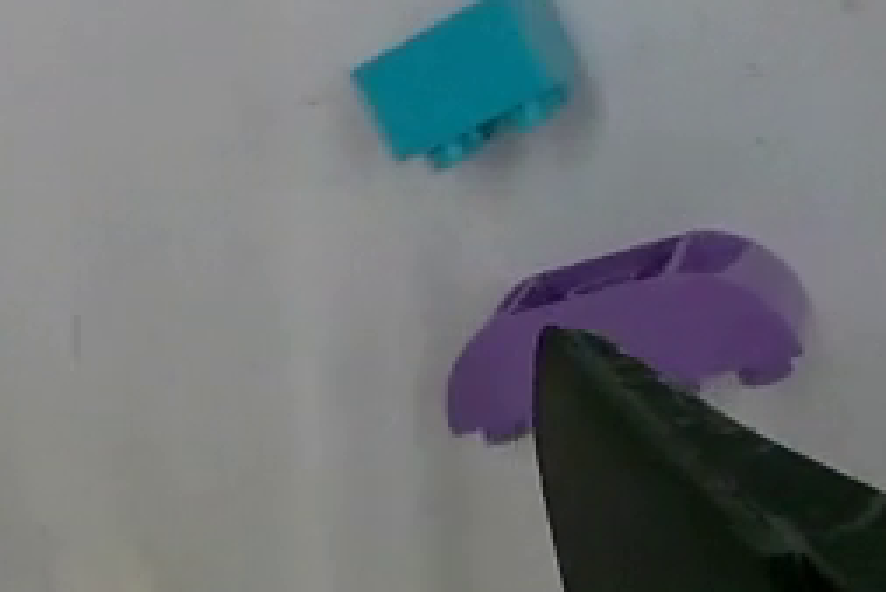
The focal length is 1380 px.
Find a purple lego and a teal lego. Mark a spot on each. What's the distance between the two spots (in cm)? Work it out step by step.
Purple lego: pixel (702, 303), depth ≈ 23.0 cm
Teal lego: pixel (485, 75), depth ≈ 23.6 cm
Offset across the image ≈ 5.3 cm
Depth offset = 23.6 − 23.0 = 0.6 cm
Straight-line distance = √(offset across the image² + depth offset²) = √(5.3² + 0.6²) = 5.3 cm
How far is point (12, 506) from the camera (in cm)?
33.6
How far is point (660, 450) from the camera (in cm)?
10.4
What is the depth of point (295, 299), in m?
0.294
